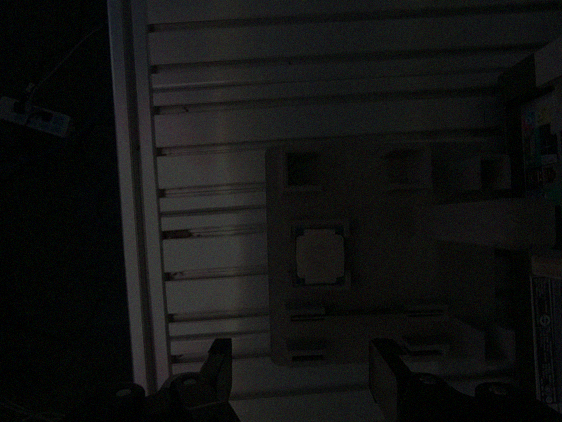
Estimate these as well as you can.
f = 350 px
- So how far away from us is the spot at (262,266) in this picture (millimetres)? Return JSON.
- {"result_mm": 331}
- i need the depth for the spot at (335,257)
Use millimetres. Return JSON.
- {"result_mm": 312}
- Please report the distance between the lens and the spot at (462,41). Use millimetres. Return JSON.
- {"result_mm": 336}
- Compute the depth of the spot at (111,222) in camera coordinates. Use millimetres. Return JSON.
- {"result_mm": 1134}
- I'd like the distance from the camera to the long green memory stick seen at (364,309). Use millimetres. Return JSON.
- {"result_mm": 322}
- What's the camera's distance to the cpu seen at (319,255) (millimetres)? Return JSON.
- {"result_mm": 312}
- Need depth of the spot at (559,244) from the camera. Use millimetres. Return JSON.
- {"result_mm": 285}
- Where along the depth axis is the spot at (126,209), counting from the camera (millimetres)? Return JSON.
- {"result_mm": 327}
